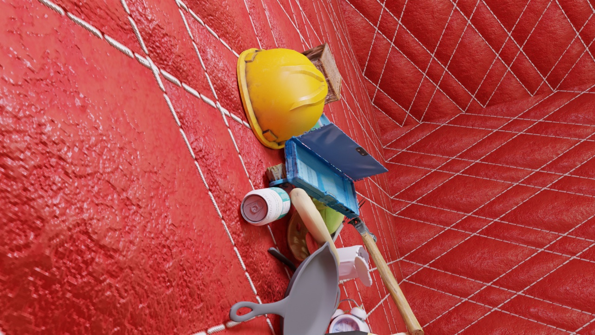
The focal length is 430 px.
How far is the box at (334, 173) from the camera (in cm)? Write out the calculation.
Edge pixels: (284, 147), (387, 170)
Physical size ≈ 20.2 cm
Apparent size = √((387 - 284)² + (170 - 147)²) = 106 px
Depth = focal length · physical size / apparent size = 430 · 20.2 / 106 = 81.9 cm
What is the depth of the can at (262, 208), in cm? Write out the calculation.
Edge pixels: (240, 206), (290, 206)
Physical size ≈ 8.0 cm
Apparent size = 290 - 240 = 50 px
Depth = focal length · physical size / apparent size = 430 · 8.0 / 50 = 68.8 cm
